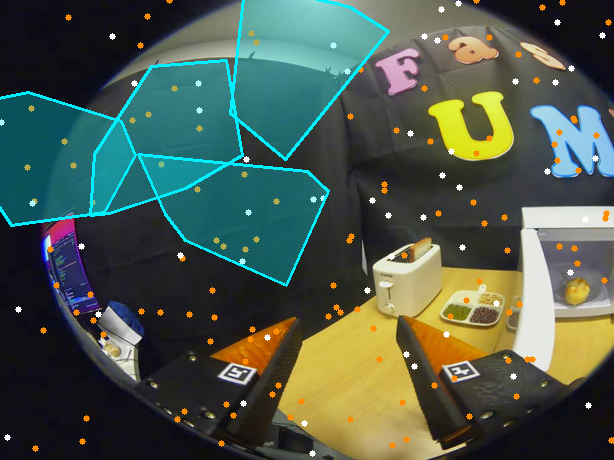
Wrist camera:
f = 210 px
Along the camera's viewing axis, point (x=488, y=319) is 0.290 m out.
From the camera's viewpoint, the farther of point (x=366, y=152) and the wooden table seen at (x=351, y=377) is point (x=366, y=152).
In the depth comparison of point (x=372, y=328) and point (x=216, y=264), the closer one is point (x=372, y=328).
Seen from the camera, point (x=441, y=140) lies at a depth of 0.612 m.
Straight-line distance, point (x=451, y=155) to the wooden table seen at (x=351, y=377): 0.849 m.
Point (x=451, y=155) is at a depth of 0.594 m.
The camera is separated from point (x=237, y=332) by 0.674 m.
